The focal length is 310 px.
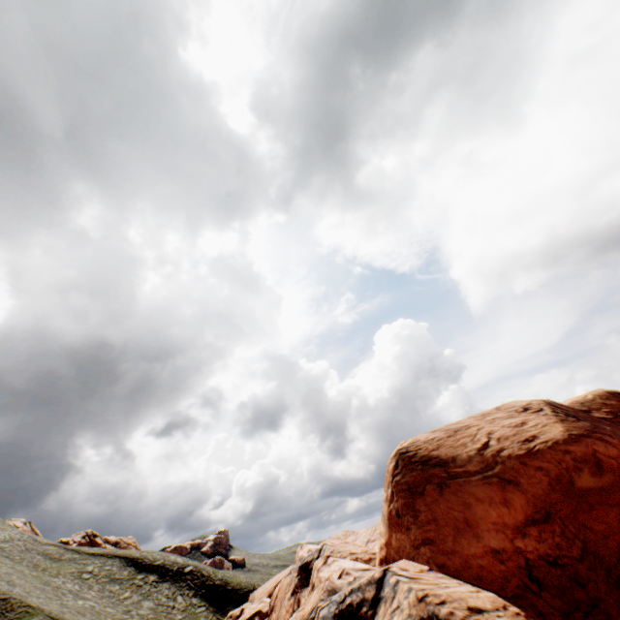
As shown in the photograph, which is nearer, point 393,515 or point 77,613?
point 393,515

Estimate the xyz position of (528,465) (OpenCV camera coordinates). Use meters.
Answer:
(8.49, 6.05, 12.05)

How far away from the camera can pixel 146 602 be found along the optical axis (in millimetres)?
37500

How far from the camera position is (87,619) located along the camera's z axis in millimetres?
27156

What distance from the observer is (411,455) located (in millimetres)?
14703

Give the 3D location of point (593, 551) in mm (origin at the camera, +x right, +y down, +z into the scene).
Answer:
(10076, 8595, 11023)

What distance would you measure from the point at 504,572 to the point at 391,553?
488cm

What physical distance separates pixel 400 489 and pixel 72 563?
1977 inches

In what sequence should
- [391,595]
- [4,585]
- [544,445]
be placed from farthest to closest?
1. [4,585]
2. [544,445]
3. [391,595]

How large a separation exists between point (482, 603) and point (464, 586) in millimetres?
989

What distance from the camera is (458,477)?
12.9m

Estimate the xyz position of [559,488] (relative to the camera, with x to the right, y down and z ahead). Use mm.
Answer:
(9273, 6644, 11523)

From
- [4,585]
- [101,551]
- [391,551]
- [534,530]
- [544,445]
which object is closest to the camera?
[534,530]

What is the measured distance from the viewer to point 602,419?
16844mm

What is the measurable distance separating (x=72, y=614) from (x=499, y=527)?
36.0 meters

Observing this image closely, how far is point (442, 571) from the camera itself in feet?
38.2

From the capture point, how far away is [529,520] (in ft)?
37.3

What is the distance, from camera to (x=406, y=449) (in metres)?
15.2

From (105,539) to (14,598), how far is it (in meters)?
65.3

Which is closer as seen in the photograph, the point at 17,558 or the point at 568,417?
the point at 568,417

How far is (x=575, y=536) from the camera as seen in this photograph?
11.3 m

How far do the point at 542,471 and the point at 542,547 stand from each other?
2511 millimetres

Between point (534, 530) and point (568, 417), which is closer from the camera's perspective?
point (534, 530)
